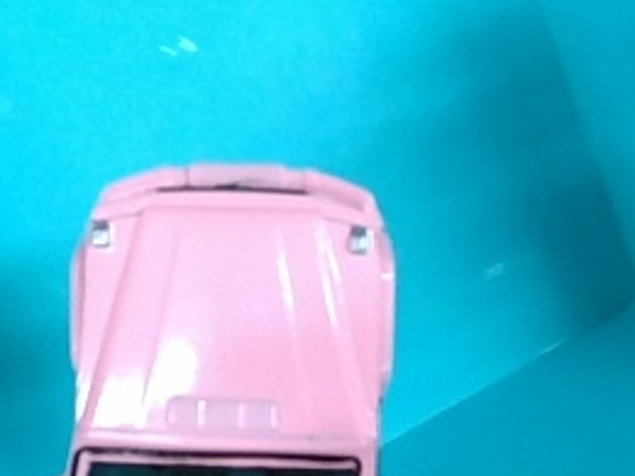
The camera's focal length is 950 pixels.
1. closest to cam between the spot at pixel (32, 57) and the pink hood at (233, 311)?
The pink hood at (233, 311).
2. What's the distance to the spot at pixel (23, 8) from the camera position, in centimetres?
27.1 centimetres.
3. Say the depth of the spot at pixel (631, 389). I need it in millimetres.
305 millimetres.
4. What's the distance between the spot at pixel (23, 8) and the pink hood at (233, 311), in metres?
0.167 metres.
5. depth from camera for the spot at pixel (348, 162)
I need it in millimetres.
305 millimetres.
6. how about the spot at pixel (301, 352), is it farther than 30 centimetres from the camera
Nope.
